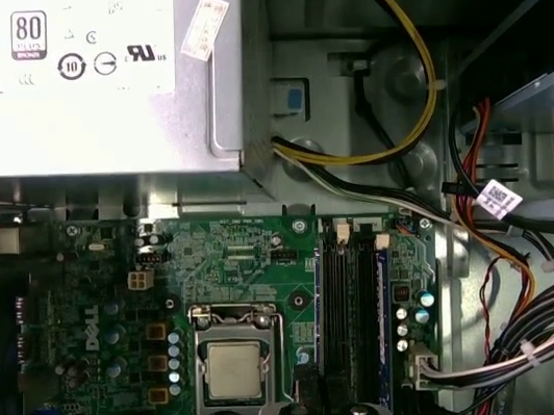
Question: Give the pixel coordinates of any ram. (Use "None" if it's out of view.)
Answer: x=382, y=309

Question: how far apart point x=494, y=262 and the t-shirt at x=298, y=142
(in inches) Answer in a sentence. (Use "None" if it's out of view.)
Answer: None

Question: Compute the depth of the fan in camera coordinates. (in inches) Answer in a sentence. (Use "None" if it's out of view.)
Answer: None

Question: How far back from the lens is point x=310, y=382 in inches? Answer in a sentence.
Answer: The depth is 5.2 inches.

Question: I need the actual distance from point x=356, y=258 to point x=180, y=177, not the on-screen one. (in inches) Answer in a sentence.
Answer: That's roughly 5.6 inches.

